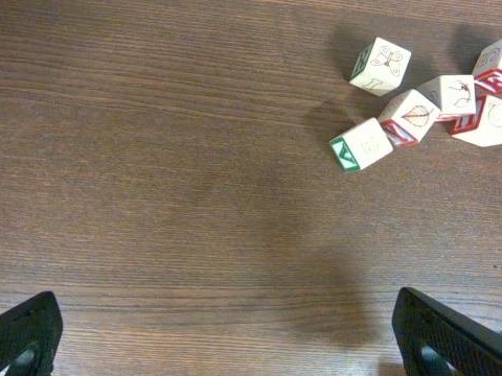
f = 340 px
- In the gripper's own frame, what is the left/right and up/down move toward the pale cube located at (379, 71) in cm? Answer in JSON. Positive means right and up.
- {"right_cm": 11.4, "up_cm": 3.9}
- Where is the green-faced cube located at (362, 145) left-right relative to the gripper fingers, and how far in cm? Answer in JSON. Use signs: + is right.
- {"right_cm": 10.0}
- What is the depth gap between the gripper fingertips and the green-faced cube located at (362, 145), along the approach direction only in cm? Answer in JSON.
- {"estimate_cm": 17.4}
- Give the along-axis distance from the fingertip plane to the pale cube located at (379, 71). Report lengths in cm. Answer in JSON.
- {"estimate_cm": 20.2}
